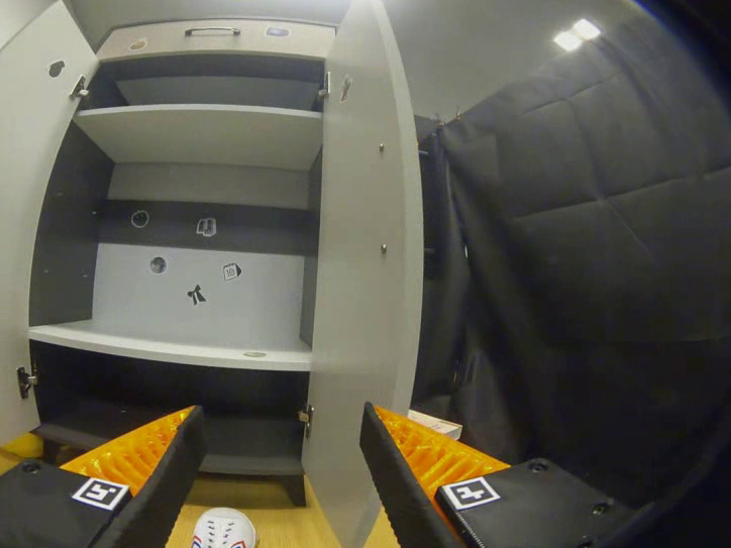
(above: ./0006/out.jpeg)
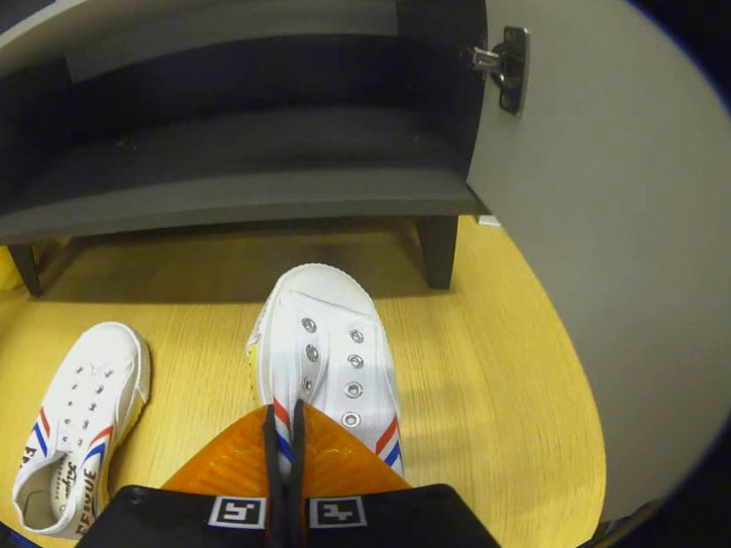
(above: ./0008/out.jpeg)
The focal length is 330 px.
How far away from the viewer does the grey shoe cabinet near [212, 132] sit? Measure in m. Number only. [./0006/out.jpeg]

0.516

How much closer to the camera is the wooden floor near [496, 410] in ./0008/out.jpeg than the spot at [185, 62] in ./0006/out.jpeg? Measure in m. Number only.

0.213

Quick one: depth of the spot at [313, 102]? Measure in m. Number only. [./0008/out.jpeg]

0.367

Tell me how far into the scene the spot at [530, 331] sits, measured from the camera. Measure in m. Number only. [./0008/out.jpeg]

0.283

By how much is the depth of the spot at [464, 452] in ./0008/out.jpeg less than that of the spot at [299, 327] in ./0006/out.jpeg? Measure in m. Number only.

0.511

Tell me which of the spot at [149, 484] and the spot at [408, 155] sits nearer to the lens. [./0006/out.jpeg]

spot at [149, 484]

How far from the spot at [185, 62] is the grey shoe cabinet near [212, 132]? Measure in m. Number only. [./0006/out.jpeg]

0.197

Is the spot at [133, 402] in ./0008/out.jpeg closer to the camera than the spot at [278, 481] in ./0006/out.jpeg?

yes

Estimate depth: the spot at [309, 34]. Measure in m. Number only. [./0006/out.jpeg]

0.499

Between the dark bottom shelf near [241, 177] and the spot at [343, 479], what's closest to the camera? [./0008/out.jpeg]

spot at [343, 479]

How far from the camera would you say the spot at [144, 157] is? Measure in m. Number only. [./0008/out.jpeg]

0.247

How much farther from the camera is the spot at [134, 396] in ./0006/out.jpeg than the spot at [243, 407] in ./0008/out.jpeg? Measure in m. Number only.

0.327

